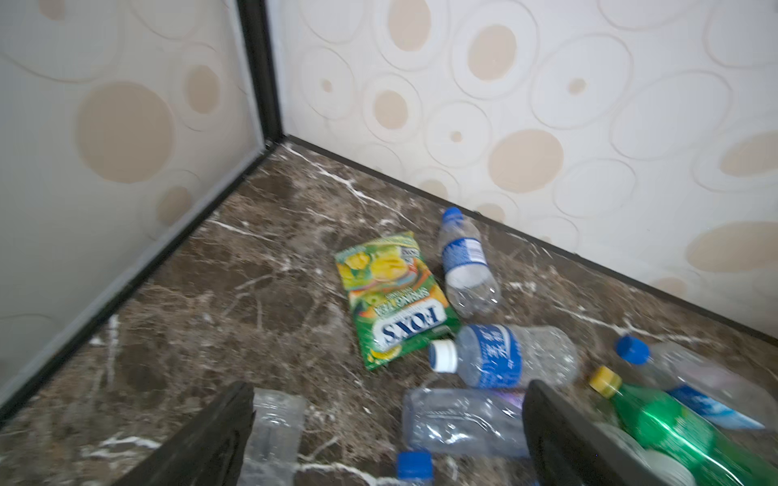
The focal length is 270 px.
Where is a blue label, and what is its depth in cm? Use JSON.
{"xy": [501, 351], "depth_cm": 28.3}
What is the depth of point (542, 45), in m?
0.321
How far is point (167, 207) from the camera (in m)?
0.380
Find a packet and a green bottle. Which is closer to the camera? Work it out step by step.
Packet: at (401, 309), depth ~ 32.9 cm
Green bottle: at (665, 427), depth ~ 28.7 cm
Depths: 28.7 < 32.9
Closer to the camera: green bottle
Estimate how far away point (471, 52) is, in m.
0.348
